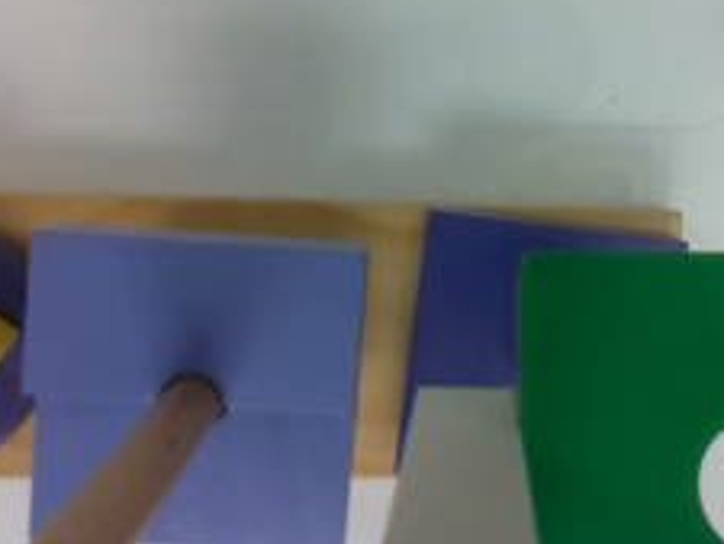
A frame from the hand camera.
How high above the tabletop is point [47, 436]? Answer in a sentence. Its height is 0.086m.
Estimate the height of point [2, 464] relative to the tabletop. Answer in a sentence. Its height is 0.022m.
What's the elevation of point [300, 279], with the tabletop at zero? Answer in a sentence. It's 0.089m up.
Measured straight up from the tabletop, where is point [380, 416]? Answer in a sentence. Its height is 0.019m.
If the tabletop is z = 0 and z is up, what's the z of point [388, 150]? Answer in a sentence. It's 0.000m up.
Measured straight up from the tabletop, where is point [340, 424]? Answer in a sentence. It's 0.084m up.
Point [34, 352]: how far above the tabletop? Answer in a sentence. It's 0.091m up.
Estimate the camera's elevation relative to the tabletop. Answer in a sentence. It's 0.328m up.
